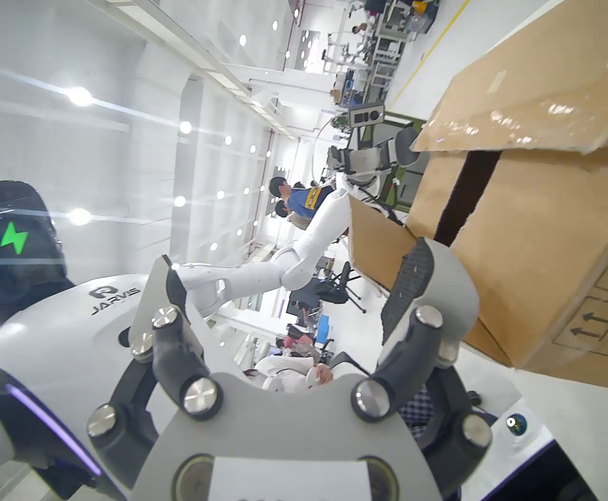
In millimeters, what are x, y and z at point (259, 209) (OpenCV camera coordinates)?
(-1049, -905, 6781)

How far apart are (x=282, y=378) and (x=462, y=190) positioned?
0.941m

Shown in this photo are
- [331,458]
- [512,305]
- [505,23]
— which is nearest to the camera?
[331,458]

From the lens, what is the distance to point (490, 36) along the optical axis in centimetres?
146.1

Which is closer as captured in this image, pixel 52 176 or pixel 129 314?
pixel 129 314

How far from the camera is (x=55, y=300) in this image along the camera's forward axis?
0.920ft

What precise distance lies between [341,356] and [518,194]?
3.852 ft

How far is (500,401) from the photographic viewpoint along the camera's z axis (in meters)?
0.800

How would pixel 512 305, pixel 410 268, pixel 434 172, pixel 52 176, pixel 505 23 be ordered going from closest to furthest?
pixel 410 268
pixel 512 305
pixel 434 172
pixel 505 23
pixel 52 176

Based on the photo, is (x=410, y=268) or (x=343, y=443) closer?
(x=343, y=443)

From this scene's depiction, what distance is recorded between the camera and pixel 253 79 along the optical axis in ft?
14.816

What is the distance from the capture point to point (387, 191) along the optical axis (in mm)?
1582

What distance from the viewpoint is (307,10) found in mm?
4937

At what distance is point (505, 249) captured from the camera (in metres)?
0.161

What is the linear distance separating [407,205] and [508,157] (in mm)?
1629

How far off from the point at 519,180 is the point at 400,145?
0.246 m

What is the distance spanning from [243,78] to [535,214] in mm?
5647

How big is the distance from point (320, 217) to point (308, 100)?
187.01 inches

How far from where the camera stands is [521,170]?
158 millimetres

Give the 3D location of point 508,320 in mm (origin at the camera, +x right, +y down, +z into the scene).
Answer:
(151, 56, 145)

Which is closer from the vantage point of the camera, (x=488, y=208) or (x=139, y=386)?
(x=139, y=386)

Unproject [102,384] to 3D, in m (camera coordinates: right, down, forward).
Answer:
(-0.219, 0.166, 0.242)

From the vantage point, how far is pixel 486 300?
0.169 metres
